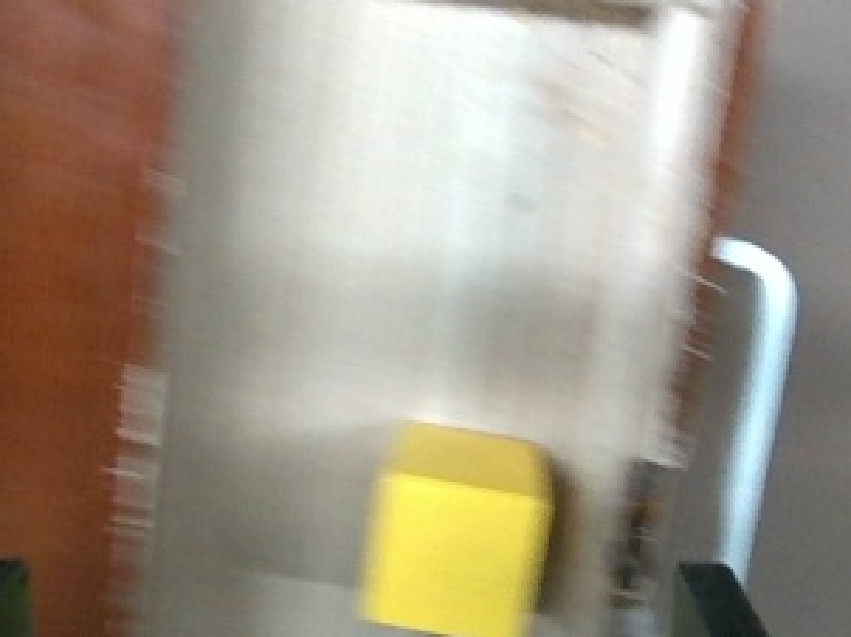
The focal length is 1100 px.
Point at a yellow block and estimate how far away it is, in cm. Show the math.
Location: (460, 522)
Edges: (442, 632), (475, 432)
Size in the image = √((475 − 442)² + (632 − 432)²) = 203 px
Actual size ≈ 6.5 cm
Depth = focal length × actual size / size in the image = 1100 × 6.5 / 203 = 35.2 cm
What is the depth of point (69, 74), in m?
0.282
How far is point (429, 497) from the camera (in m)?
0.336
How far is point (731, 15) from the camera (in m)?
0.293
